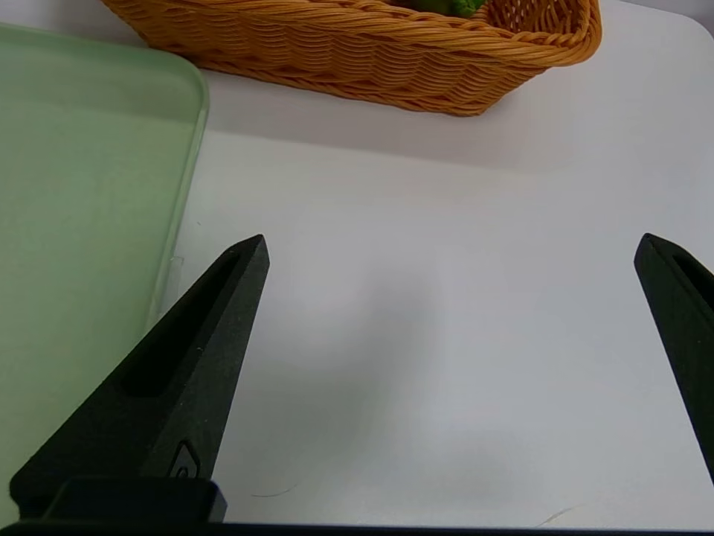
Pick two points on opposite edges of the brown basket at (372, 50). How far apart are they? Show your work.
Actual size ≈ 23.7 cm
Opposite edges: (186, 57), (587, 57)
Size in pixels = 587 − 186 = 401 px
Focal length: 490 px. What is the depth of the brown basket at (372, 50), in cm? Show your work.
Depth = focal length × actual size / size in pixels = 490 × 23.7 / 401 = 29.0 cm
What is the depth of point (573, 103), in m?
0.37
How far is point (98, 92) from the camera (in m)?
0.28
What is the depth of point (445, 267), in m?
0.28
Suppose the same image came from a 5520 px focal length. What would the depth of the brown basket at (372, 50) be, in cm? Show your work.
Depth = focal length × actual size / size in pixels = 5520 × 23.7 / 401 = 326.2 cm
